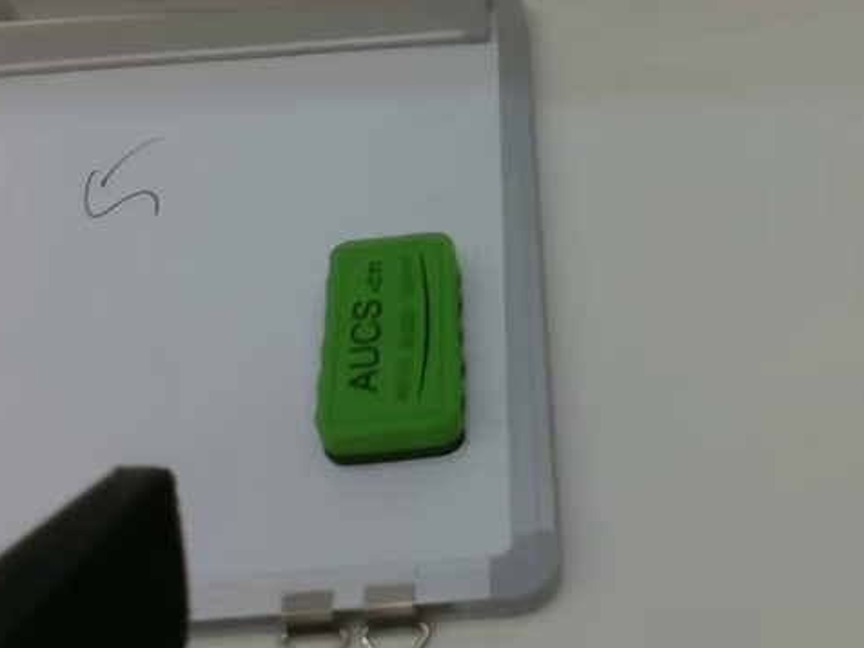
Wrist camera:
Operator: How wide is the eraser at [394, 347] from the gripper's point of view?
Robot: 5.9 cm
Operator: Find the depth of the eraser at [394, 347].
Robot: 45.5 cm
